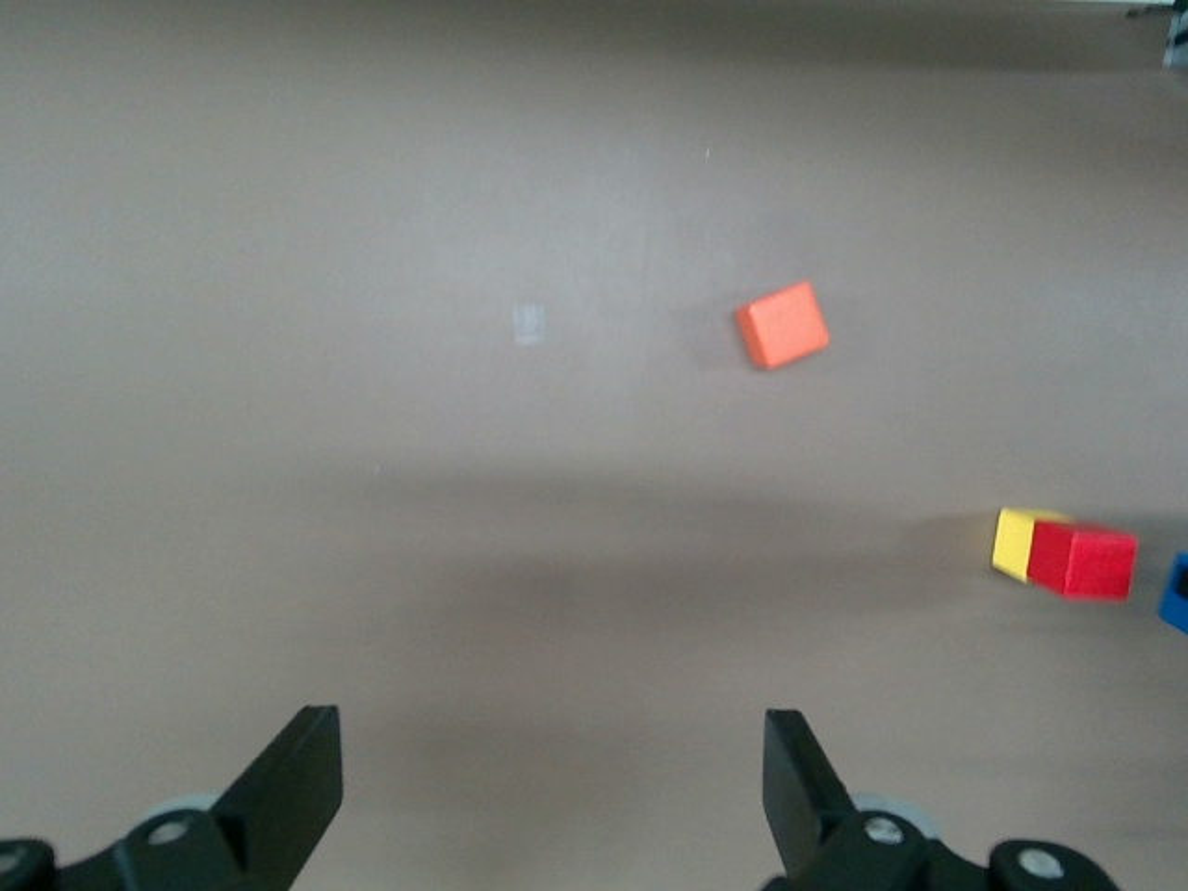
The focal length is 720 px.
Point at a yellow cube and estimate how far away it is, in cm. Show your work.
Position in the image: (1016, 520)
Edge pixels: (997, 568), (1038, 511)
Size in the image = √((1038 − 997)² + (568 − 511)²) = 70 px
Real size ≈ 5.8 cm
Distance = focal length × real size / size in the image = 720 × 5.8 / 70 = 59.7 cm
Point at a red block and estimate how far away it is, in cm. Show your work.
Position in the image: (1083, 561)
Edge pixels: (1075, 598), (1088, 523)
Size in the image = √((1088 − 1075)² + (598 − 523)²) = 76 px
Real size ≈ 5.7 cm
Distance = focal length × real size / size in the image = 720 × 5.7 / 76 = 54.0 cm
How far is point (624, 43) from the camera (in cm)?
54.3
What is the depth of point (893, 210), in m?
0.57
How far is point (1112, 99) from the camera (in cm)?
56.0
